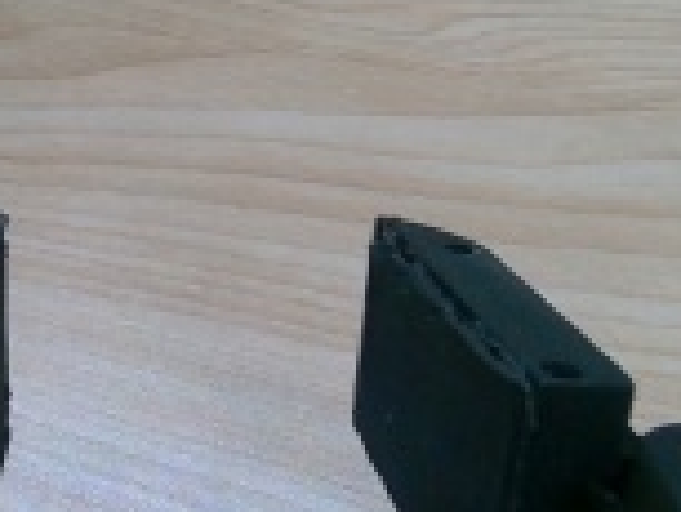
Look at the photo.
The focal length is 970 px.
**Question:** distance camera the spot at pixel (322, 55)
**Answer:** Approximately 0.231m.

**Question:** distance camera the spot at pixel (68, 456)
**Answer:** Approximately 0.148m.

**Question:** distance camera the spot at pixel (247, 411)
**Answer:** Approximately 0.158m.

**Question:** distance camera the spot at pixel (64, 113)
**Answer:** Approximately 0.212m.

**Question:** distance camera the spot at pixel (652, 300)
**Answer:** Approximately 0.182m.

